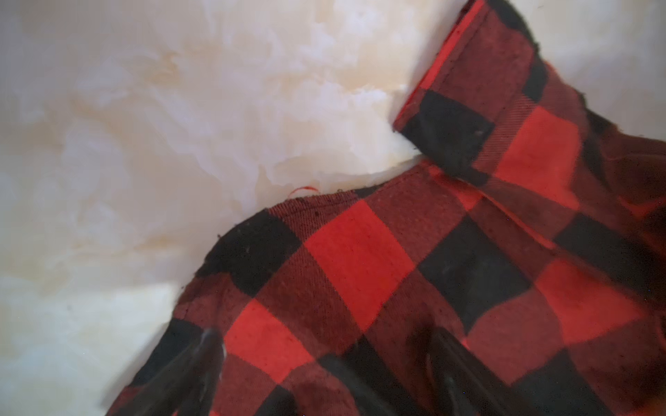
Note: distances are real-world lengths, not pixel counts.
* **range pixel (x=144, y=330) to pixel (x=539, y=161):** 8.3 inches
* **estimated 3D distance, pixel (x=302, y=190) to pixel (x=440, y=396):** 3.9 inches
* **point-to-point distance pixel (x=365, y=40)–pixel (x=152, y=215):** 5.1 inches
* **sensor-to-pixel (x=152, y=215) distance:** 4.4 inches
